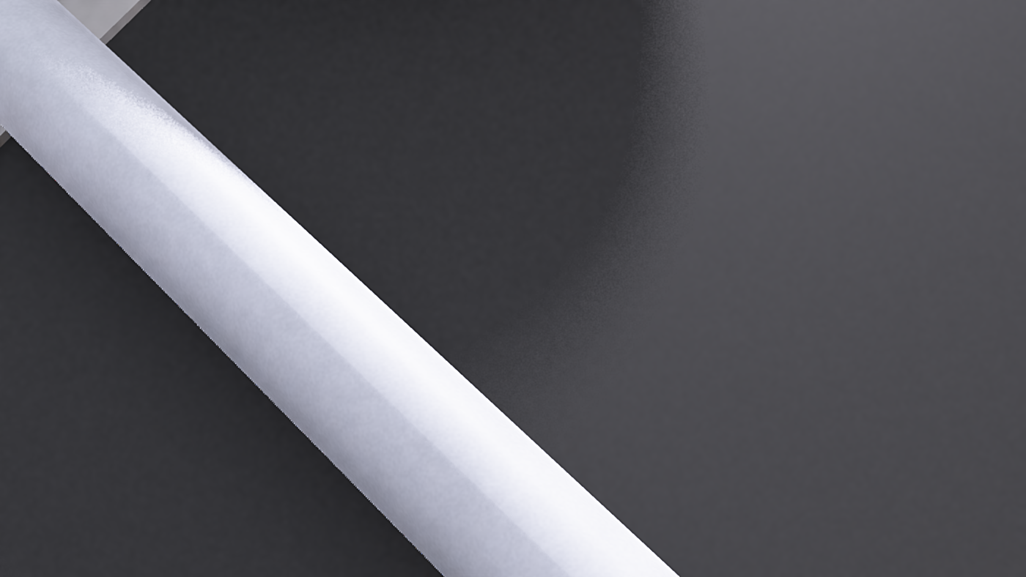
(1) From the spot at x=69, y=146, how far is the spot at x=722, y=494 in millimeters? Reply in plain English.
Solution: The estimated distance from the spot at x=722, y=494 to the spot at x=69, y=146 is 131 millimeters.
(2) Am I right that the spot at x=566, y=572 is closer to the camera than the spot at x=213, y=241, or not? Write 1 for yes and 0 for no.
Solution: 1
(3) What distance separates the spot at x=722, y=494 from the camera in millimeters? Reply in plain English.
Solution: The distance from the camera to the spot at x=722, y=494 comes out to 277 millimeters.
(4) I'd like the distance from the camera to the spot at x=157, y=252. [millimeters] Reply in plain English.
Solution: The range from the camera to the spot at x=157, y=252 is 282 millimeters.
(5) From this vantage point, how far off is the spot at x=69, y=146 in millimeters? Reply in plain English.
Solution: In this image, the depth of the spot at x=69, y=146 is roughly 294 millimeters.
